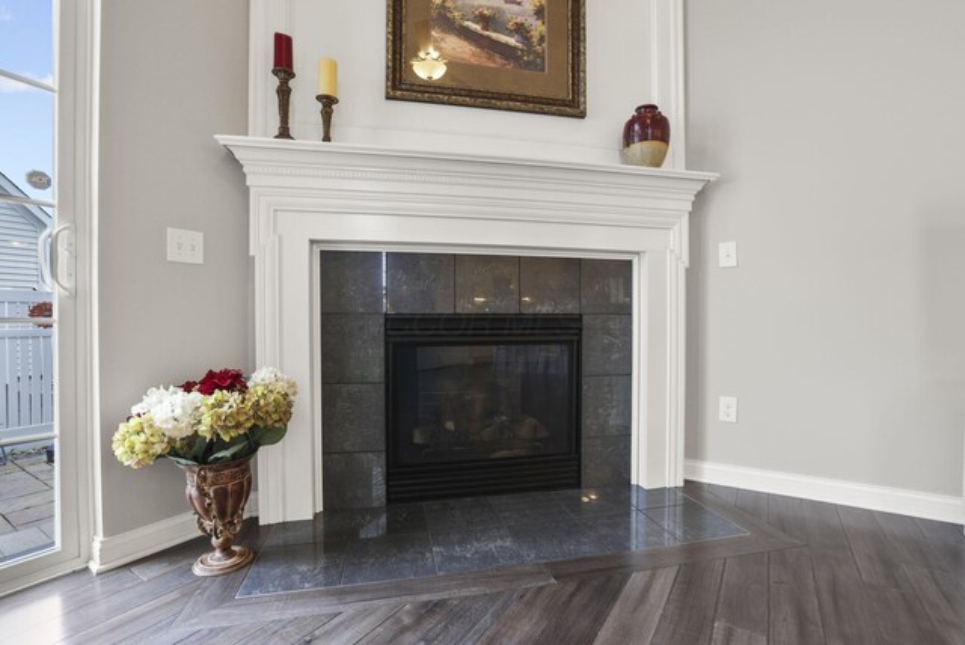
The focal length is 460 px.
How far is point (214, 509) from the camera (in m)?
1.461
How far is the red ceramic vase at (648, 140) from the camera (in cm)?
202.0
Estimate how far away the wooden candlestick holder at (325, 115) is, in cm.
179.4
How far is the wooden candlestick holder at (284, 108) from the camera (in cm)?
175.9
